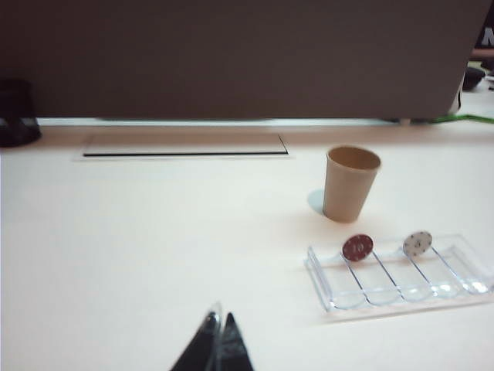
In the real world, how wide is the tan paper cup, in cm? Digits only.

5.8

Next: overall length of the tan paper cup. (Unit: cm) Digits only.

10.7

